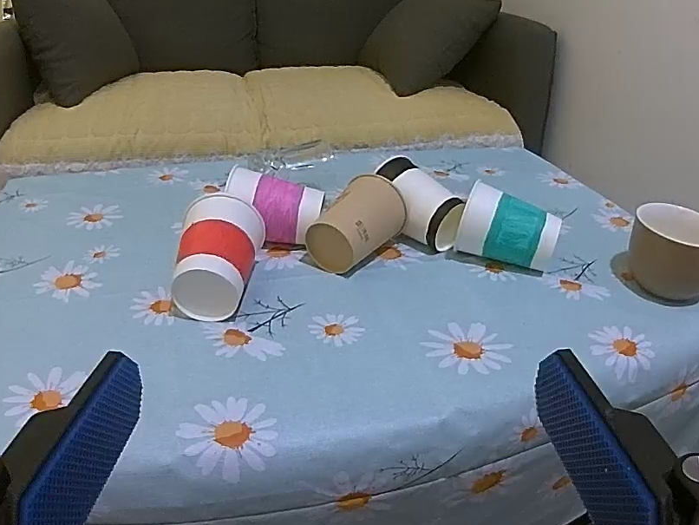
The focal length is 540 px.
- If a cloth is pulled across the picture starting from the right edge, which gets covered first: the beige mug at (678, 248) or the brown cup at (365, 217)?
- The beige mug.
- Moving a pointer leftward across the image, is the beige mug reached after the brown cup?
- No.
